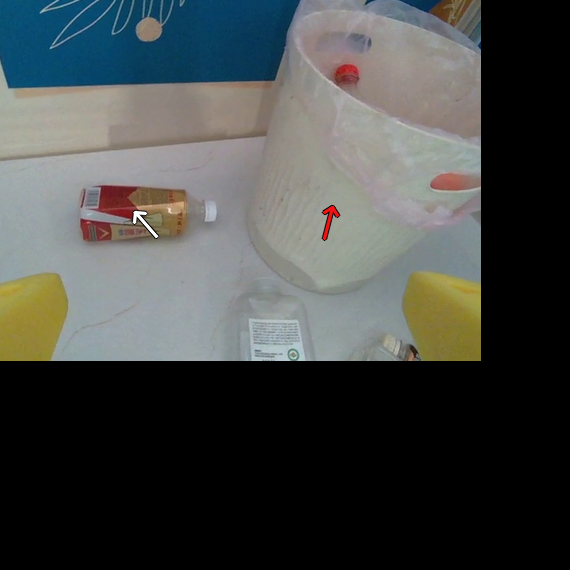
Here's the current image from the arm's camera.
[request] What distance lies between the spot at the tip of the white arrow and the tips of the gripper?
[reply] approximately 37 cm
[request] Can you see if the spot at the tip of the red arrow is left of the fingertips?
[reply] nope
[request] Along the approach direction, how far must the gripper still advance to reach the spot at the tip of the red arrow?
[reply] approximately 23 cm
